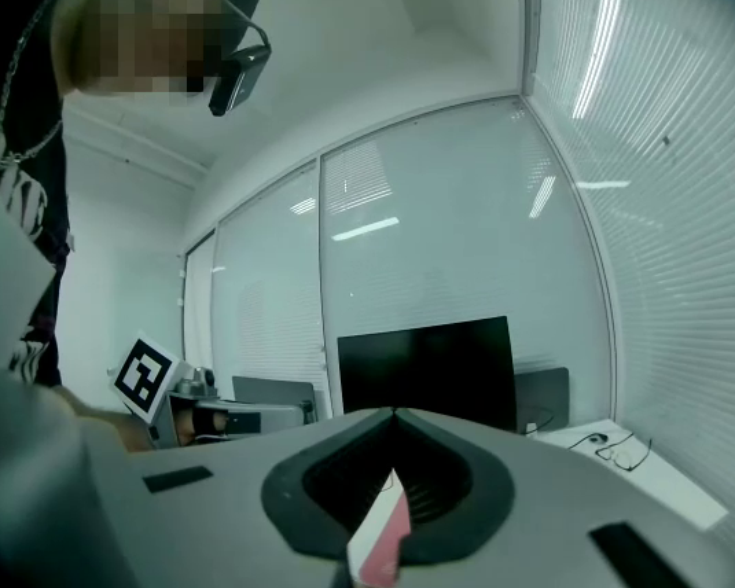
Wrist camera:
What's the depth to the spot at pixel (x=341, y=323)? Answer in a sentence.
The picture puts the spot at pixel (x=341, y=323) at a depth of 39.3 in.
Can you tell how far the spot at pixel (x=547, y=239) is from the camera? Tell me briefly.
The depth of the spot at pixel (x=547, y=239) is 24.9 in.
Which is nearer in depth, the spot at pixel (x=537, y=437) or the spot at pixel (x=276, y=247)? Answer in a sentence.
Depth-wise, of the spot at pixel (x=537, y=437) and the spot at pixel (x=276, y=247), the nearer is the spot at pixel (x=537, y=437).
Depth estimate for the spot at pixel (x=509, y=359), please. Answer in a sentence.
The distance between the lens and the spot at pixel (x=509, y=359) is 19.7 in.
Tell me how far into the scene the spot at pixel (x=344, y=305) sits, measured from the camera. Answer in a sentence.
The spot at pixel (x=344, y=305) appears at a camera distance of 39.6 in.
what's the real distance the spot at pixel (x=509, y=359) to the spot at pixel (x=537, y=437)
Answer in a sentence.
The estimated distance from the spot at pixel (x=537, y=437) to the spot at pixel (x=509, y=359) is 14.7 in.
